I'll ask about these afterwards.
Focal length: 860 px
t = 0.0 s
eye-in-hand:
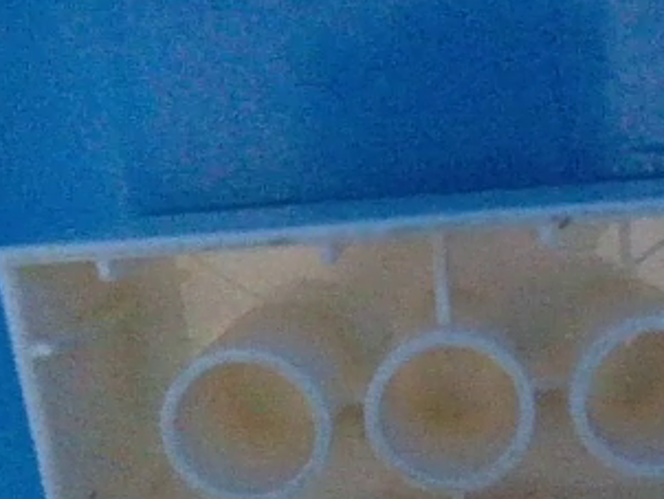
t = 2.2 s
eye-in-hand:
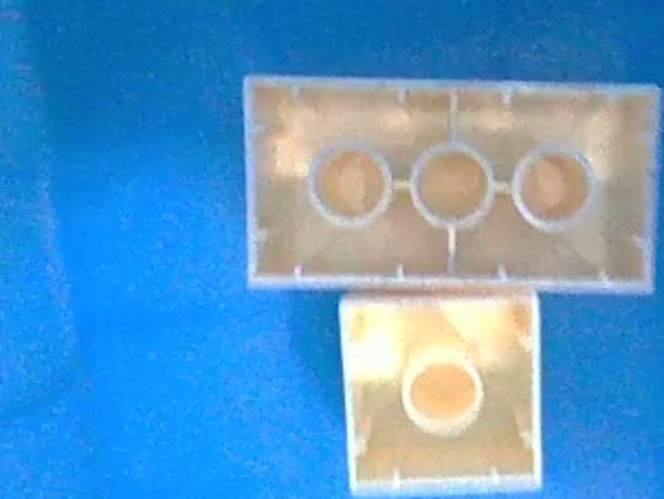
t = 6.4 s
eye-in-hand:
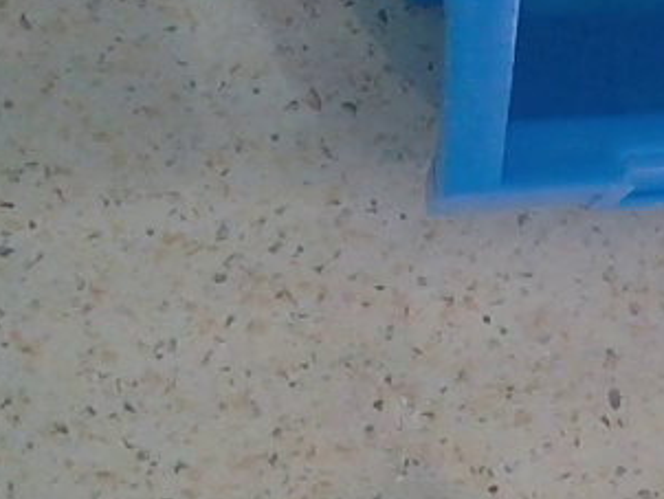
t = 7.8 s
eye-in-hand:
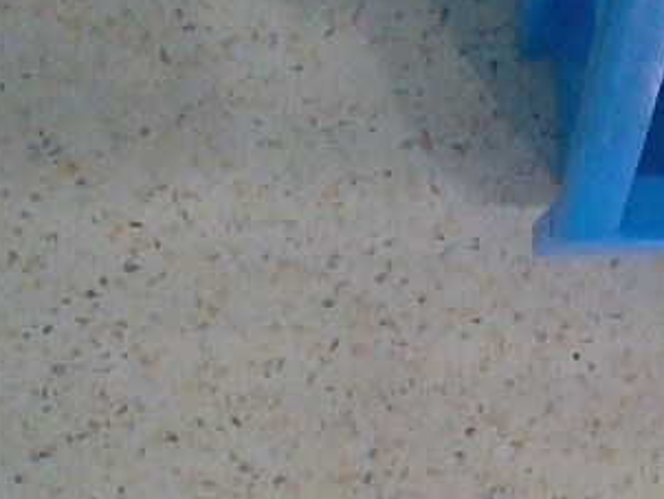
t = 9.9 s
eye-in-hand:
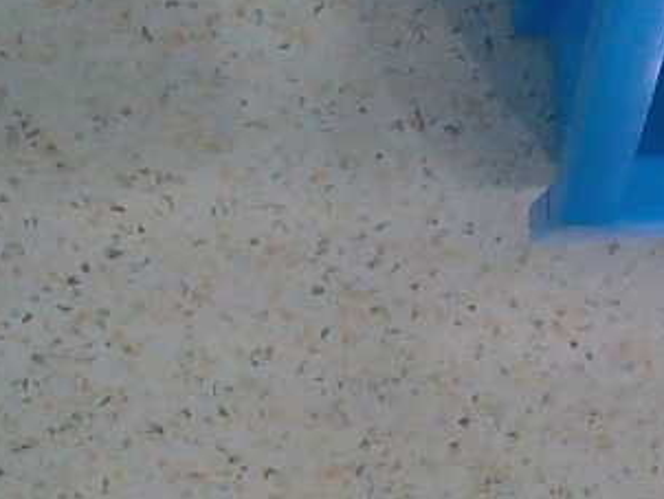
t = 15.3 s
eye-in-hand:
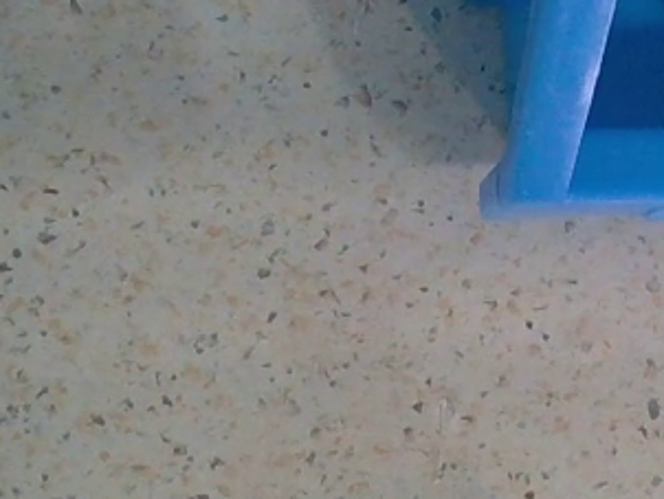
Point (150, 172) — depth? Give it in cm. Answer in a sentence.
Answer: The camera is 22.8 centimetres from point (150, 172).
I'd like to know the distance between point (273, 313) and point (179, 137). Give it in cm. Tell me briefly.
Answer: 5.0 centimetres or so.
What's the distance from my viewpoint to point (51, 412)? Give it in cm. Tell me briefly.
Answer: 22.2 centimetres, roughly.
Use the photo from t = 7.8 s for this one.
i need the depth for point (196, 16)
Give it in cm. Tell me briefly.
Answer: Roughly 25.0 centimetres from the viewpoint.
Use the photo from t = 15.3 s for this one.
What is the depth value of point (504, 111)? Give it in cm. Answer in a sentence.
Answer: That's 22.8 centimetres.
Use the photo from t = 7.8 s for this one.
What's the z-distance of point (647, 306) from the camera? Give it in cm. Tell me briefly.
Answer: Close to 23.2 centimetres.
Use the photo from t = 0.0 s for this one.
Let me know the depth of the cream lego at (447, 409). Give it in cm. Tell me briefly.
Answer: Approximately 6.9 centimetres.
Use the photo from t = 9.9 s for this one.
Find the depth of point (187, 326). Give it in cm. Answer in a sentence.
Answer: It's about 23.1 centimetres away.
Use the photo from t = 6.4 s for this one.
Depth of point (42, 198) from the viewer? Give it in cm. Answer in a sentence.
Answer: It's roughly 23.3 centimetres from the lens.
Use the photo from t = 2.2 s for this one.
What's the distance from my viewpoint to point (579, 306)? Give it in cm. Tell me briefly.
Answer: Around 15.4 centimetres.
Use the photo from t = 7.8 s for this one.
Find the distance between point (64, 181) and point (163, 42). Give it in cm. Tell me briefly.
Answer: About 4.6 centimetres.
